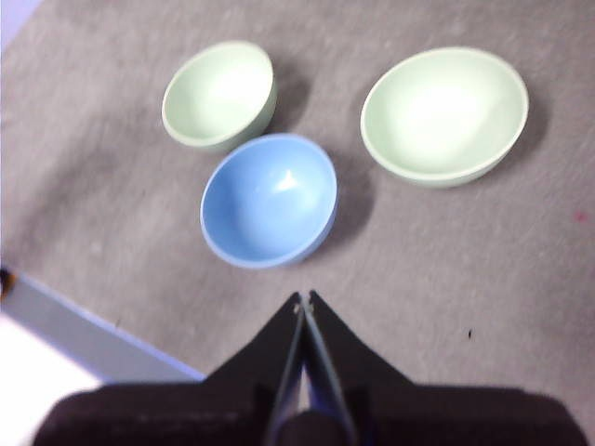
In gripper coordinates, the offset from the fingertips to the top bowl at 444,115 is 13.9 centimeters to the right, 2.0 centimeters up and 31.0 centimeters forward.
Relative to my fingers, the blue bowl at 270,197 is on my left.
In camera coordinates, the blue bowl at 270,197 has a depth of 45.1 centimeters.
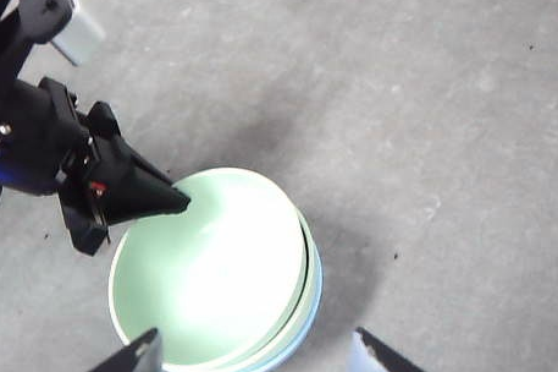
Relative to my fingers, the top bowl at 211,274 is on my left.
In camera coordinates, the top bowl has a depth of 39.6 centimeters.
